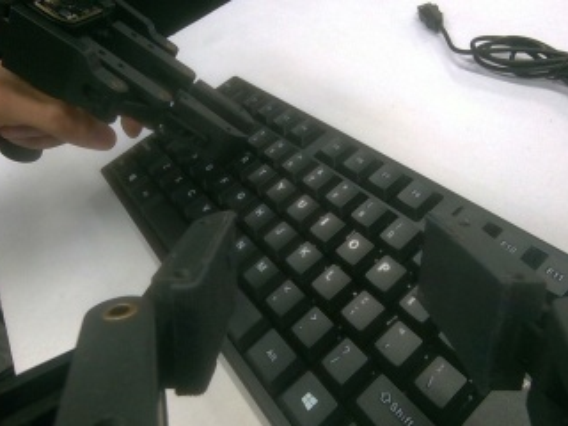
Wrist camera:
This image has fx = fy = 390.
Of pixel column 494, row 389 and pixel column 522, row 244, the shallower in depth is pixel column 494, row 389.
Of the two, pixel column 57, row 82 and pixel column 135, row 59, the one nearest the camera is pixel column 57, row 82.
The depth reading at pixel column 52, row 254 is 26.1 centimetres.
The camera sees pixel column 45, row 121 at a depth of 20.6 centimetres.
